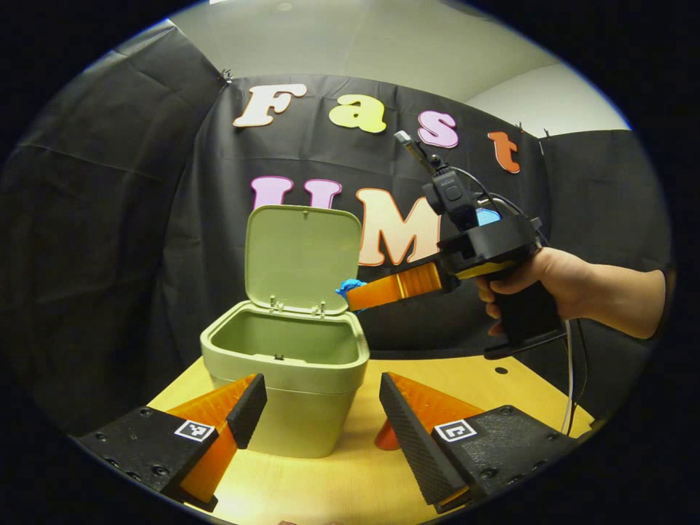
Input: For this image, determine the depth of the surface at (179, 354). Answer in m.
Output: 0.753 m
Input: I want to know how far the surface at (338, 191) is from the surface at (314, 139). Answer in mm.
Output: 250 mm
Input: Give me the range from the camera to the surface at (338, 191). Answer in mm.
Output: 731 mm
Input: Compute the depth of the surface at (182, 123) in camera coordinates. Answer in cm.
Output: 52.3 cm
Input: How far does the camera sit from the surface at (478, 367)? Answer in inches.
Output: 24.4 in
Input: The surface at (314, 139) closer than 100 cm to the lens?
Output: yes
